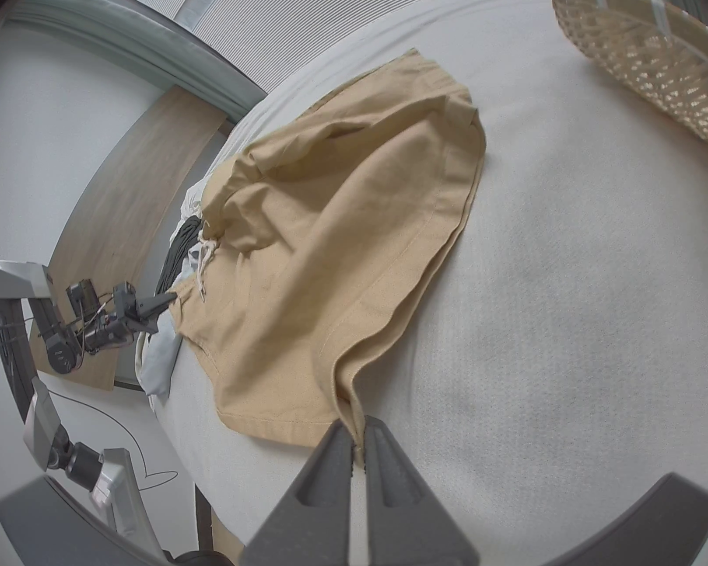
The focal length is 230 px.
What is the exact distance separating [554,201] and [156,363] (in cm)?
60.3

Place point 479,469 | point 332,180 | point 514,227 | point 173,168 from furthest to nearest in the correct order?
point 173,168, point 332,180, point 514,227, point 479,469

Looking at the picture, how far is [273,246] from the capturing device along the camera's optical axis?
0.731 ft

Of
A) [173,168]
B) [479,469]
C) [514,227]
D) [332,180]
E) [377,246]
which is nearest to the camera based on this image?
[479,469]

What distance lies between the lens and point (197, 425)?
0.228 m

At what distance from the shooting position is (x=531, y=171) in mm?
96

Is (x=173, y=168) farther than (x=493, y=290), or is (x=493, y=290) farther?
(x=173, y=168)

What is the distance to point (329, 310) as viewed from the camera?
5.31 inches

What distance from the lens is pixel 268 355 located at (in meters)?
0.141

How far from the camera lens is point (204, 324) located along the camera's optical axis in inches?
10.54

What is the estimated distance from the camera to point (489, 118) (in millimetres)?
124

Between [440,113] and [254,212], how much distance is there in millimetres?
188

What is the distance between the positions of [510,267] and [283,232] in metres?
0.177

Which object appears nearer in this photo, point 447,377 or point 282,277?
point 447,377

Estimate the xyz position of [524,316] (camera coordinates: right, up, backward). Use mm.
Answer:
(72, -13, -81)

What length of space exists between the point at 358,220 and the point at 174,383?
1.464ft

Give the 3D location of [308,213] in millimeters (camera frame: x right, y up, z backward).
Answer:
(-41, 62, -198)

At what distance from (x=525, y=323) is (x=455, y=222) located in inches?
2.57

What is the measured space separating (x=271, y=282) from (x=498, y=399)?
18.7 cm

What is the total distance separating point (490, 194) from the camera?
0.109 metres

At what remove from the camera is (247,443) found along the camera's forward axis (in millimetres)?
160

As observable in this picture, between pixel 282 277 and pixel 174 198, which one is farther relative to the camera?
pixel 174 198

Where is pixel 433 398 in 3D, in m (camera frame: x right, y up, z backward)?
(0.037, -0.053, -0.093)
